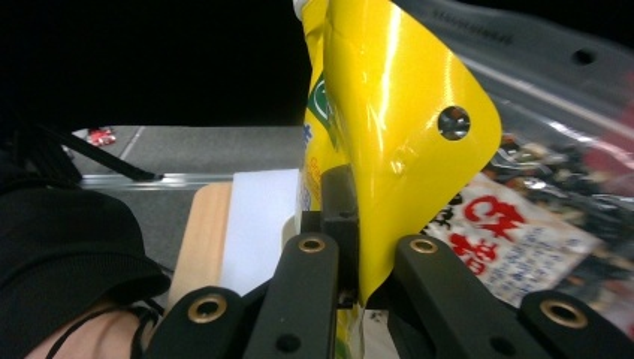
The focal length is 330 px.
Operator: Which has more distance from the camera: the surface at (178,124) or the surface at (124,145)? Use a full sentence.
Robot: Comparing the surface at (124,145) with the surface at (178,124), the object at greater depth is the surface at (124,145).
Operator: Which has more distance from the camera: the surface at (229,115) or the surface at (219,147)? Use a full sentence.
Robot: Comparing the surface at (219,147) with the surface at (229,115), the object at greater depth is the surface at (219,147).
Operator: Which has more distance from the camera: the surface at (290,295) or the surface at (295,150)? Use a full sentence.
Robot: Comparing the surface at (295,150) with the surface at (290,295), the object at greater depth is the surface at (295,150).
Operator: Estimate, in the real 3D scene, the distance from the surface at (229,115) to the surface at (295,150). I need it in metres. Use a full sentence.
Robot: In the real scene, the surface at (229,115) and the surface at (295,150) are separated by 0.34 meters, point to point.
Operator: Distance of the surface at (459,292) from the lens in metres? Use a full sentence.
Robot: In camera coordinates, the surface at (459,292) has a depth of 0.06 meters.
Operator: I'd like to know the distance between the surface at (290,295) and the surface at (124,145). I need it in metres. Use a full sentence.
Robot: The direct distance between the surface at (290,295) and the surface at (124,145) works out to 1.74 meters.
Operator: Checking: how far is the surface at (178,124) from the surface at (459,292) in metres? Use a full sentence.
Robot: The segment joining the surface at (178,124) and the surface at (459,292) has a length of 1.42 meters.
